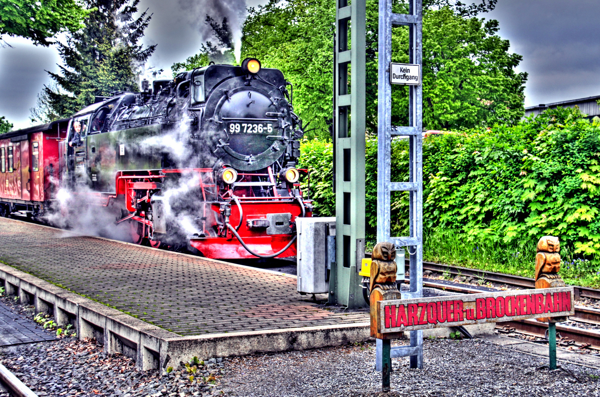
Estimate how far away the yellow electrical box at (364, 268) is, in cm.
572.7
